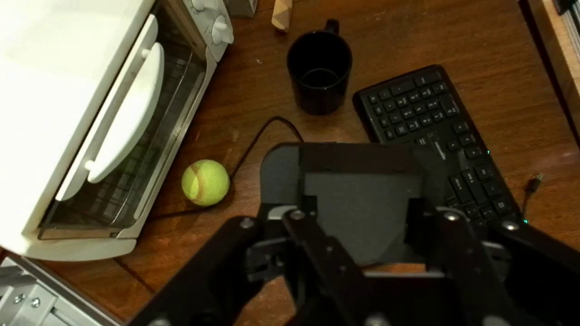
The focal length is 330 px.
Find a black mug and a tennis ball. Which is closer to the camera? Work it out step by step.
Black mug: pixel (319, 68), depth ≈ 50.0 cm
Tennis ball: pixel (205, 182), depth ≈ 43.3 cm
Depths: 43.3 < 50.0
Closer to the camera: tennis ball
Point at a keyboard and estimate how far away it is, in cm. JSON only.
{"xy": [408, 104], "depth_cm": 46.9}
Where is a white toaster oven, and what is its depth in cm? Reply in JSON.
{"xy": [68, 90], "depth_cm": 31.3}
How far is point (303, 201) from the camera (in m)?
0.139
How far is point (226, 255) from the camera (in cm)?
10.1
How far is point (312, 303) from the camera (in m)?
0.086
